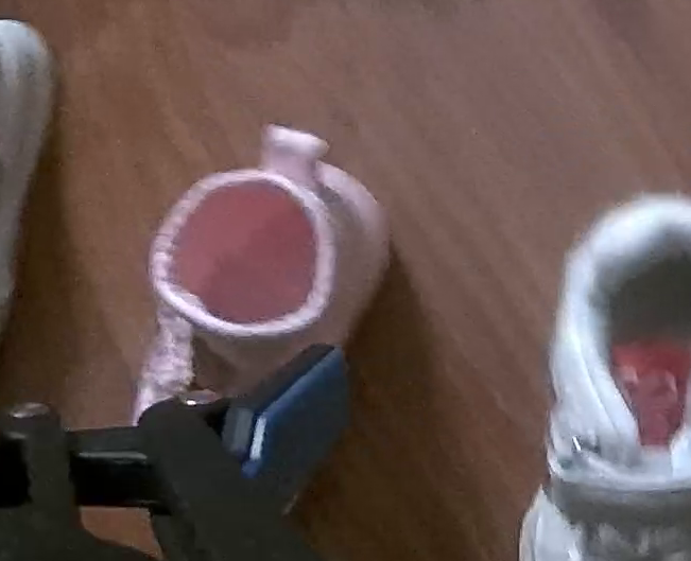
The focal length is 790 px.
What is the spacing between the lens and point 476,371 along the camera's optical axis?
251mm

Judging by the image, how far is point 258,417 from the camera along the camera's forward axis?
10.7 cm

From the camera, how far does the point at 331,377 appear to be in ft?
0.423

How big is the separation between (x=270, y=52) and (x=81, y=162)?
0.290 ft

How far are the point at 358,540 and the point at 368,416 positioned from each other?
0.043 meters

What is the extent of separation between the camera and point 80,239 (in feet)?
0.976

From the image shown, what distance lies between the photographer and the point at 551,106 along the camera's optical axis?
25.3 cm

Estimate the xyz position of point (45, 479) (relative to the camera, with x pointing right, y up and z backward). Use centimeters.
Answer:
(-3.5, -2.3, -8.3)

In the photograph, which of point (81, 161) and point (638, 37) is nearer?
point (638, 37)

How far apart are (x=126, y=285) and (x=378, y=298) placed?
3.82 inches

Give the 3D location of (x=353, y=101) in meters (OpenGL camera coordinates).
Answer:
(0.002, 0.062, -0.272)

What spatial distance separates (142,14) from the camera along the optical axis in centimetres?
30.1

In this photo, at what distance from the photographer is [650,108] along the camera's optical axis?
0.243 m

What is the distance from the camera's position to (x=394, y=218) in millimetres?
264

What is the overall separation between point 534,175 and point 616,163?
0.027 m

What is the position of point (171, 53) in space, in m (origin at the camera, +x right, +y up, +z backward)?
(-0.070, 0.085, -0.295)

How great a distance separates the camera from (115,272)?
0.291 meters

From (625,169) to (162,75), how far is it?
0.176m

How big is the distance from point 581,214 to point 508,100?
0.152 feet
